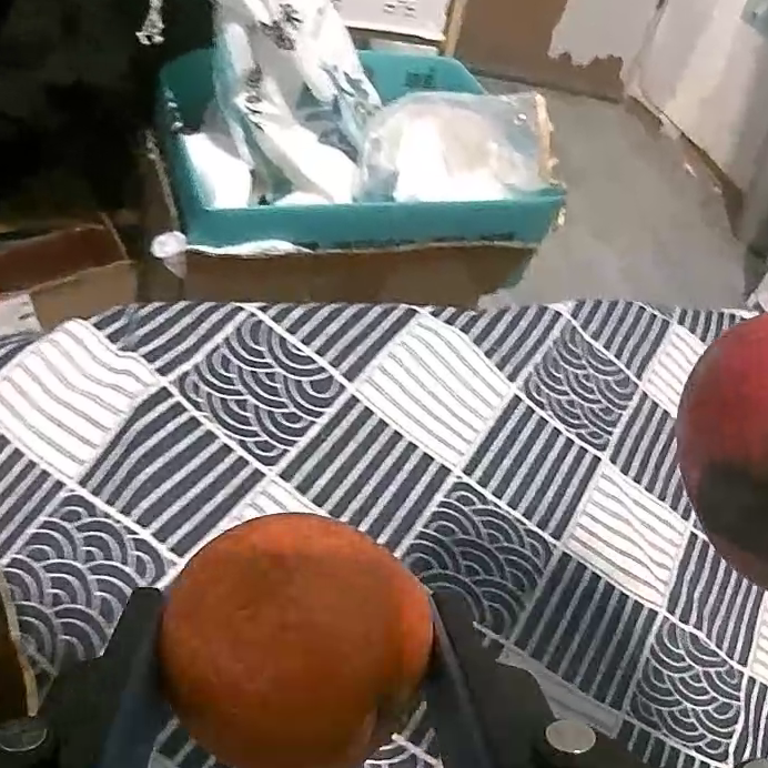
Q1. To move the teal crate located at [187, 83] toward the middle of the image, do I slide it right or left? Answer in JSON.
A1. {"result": "right"}

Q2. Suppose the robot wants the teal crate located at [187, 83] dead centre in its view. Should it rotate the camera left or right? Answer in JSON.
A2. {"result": "left"}

